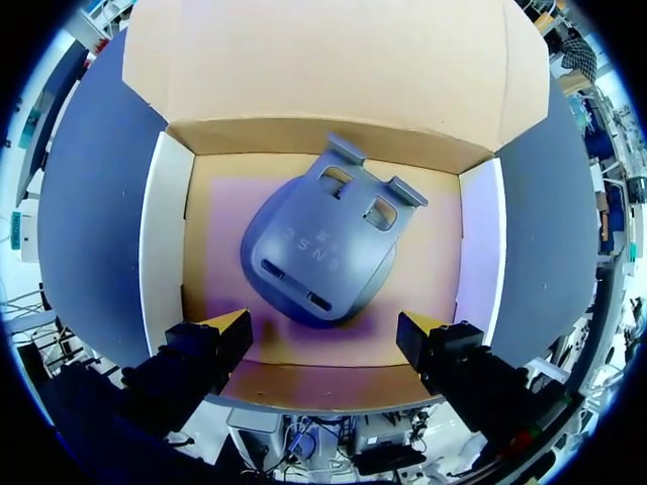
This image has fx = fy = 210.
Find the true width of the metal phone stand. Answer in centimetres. My estimate is 7.9 centimetres.
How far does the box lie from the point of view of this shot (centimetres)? 10.6 centimetres.
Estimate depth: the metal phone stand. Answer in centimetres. I'd estimate 10.1 centimetres.
